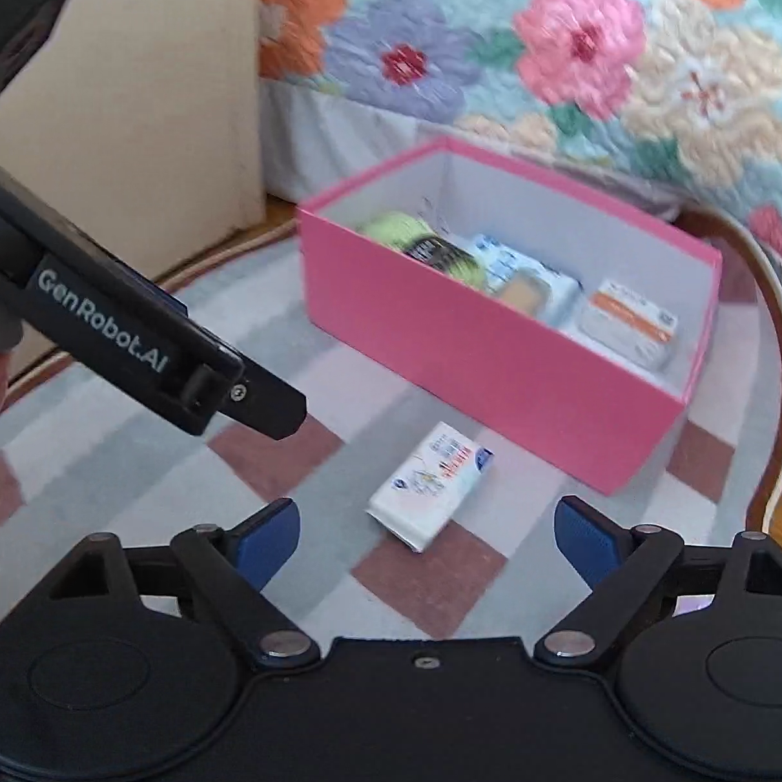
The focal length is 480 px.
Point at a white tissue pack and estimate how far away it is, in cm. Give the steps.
Position in the image: (428, 484)
Edges: (404, 461), (458, 507)
Apparent size = √((458 - 404)² + (507 - 461)²) = 71 px
Real size ≈ 4.3 cm
Distance from the camera = focal length × real size / apparent size = 480 × 4.3 / 71 = 29.1 cm
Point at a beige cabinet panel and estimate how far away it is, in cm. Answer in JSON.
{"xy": [129, 109], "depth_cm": 28.4}
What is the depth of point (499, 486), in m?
0.310
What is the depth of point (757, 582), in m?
0.070
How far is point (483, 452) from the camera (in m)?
0.301
